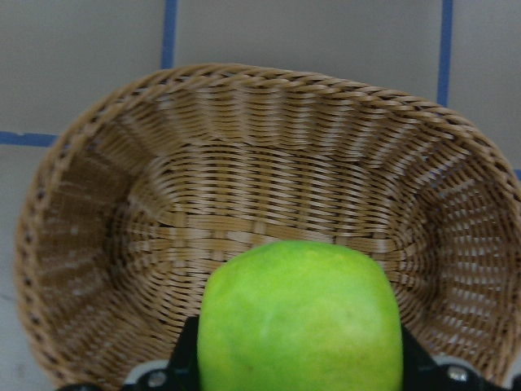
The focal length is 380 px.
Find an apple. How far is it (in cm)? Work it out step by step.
Position in the image: (301, 314)
Endpoints: (200, 315), (399, 315)
Apparent span = 399 - 200 = 199 px
Real span ≈ 7.8 cm
Distance from the camera = focal length * real span / apparent span = 380 * 7.8 / 199 = 14.9 cm
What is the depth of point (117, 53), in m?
0.31
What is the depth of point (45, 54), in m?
0.30
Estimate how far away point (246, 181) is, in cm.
30.5
